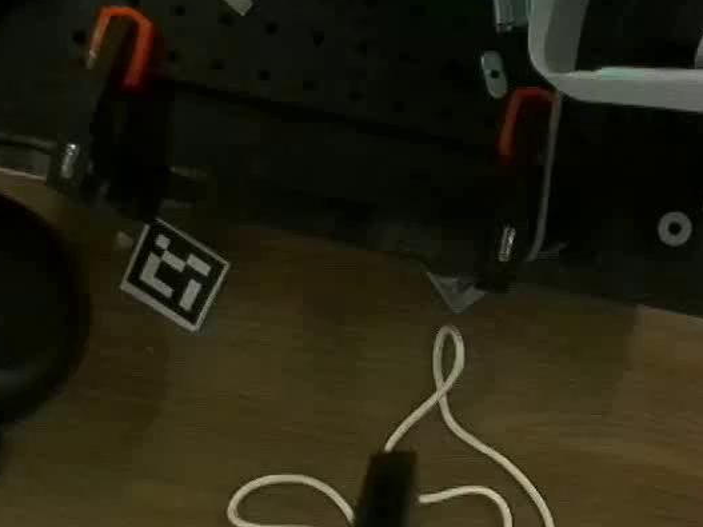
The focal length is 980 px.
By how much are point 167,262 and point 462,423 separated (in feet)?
0.822

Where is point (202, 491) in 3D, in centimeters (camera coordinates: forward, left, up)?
(76.3, 11.3, -17.6)

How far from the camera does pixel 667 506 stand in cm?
71.3

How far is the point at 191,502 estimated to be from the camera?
76.5cm

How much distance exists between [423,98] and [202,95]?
0.411 ft

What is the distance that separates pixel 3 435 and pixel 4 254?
138mm

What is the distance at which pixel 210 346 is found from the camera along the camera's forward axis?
758 millimetres

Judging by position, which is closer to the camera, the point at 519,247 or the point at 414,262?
the point at 519,247

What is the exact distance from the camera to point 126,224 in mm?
763

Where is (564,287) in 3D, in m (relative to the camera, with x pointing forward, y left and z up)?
(0.728, -0.161, -0.018)

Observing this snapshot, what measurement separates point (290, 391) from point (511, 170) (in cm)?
29.2

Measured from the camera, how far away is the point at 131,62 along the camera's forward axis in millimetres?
569

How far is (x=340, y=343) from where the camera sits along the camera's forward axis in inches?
29.28

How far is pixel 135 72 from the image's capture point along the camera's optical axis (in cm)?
56.6

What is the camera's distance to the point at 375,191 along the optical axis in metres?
0.567

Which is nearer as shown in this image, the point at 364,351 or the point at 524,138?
the point at 524,138

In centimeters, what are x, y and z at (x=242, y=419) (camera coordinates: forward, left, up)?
(75.7, 8.2, -11.9)

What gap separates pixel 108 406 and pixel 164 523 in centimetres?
10.0

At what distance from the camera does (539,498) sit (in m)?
0.724

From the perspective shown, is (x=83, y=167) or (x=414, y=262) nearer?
(x=83, y=167)

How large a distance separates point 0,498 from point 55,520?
1.75 inches
